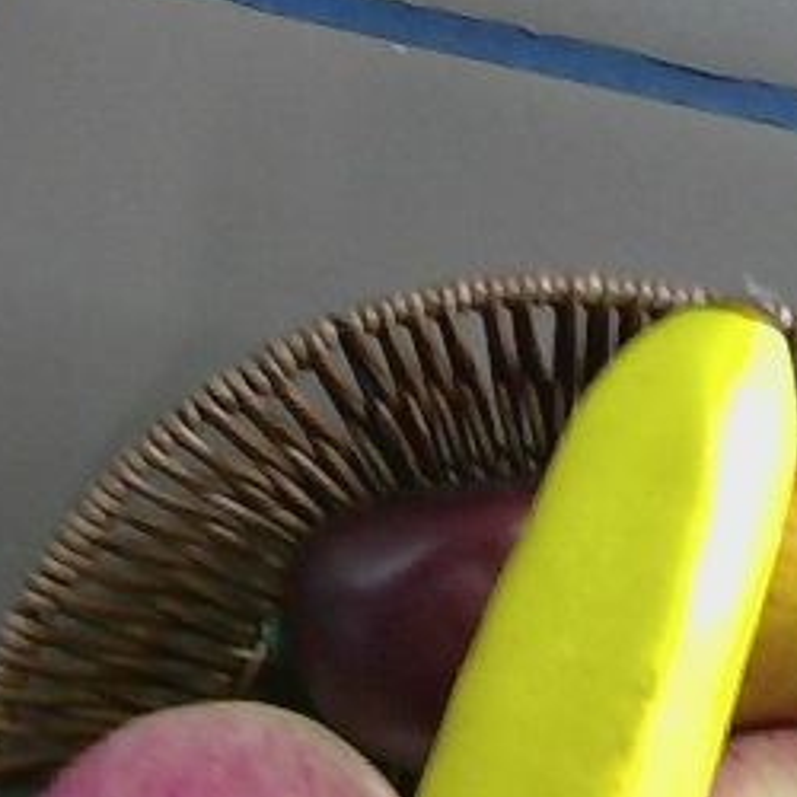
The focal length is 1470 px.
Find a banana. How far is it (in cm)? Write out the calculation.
Position in the image: (569, 773)
Edge pixels: (471, 656), (727, 725)
Size in the image = sqrt((727 - 471)^2 + (725 - 656)^2) = 265 px
Actual size ≈ 4.1 cm
Depth = focal length * actual size / size in the image = 1470 * 4.1 / 265 = 22.7 cm
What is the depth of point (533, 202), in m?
0.336
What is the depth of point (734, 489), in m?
0.233
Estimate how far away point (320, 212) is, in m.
0.337
